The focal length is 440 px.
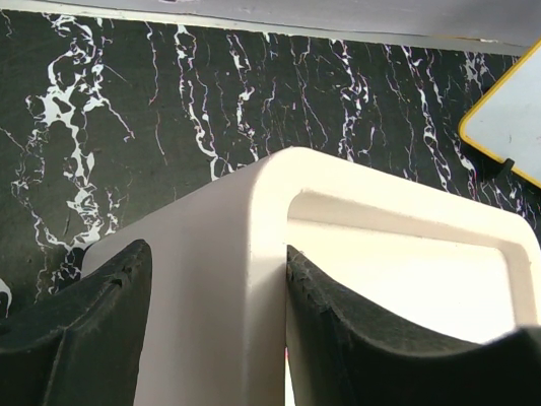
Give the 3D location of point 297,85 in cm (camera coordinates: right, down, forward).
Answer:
(3.0, -13.5, 51.1)

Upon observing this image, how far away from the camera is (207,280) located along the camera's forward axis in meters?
0.14

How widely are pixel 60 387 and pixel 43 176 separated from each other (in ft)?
1.07

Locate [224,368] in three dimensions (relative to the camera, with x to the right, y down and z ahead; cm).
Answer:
(-1.3, 4.6, 12.1)

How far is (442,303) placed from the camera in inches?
8.63

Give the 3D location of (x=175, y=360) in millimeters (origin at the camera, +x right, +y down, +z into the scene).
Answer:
(-32, 53, 145)

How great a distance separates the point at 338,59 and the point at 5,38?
0.37 meters

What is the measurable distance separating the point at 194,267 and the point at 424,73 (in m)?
0.59

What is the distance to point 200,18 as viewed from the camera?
1.499 ft

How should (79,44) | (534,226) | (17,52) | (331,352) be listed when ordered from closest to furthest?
(331,352) → (17,52) → (79,44) → (534,226)

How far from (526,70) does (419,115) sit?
0.422 ft

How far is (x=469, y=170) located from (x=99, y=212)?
51.6 centimetres

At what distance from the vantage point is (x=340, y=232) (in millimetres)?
185

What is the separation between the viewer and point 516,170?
664 mm

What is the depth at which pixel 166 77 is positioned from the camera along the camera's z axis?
42.3cm

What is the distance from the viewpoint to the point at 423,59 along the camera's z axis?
646 millimetres

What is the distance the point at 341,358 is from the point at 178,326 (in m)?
0.09

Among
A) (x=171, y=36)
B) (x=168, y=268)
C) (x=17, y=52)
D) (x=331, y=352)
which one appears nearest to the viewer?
(x=331, y=352)

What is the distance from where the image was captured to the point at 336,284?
107mm

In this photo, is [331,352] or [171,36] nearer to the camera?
[331,352]

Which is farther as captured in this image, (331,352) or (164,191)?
(164,191)

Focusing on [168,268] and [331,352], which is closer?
[331,352]

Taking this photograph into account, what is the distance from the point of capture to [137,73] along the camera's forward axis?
1.336ft
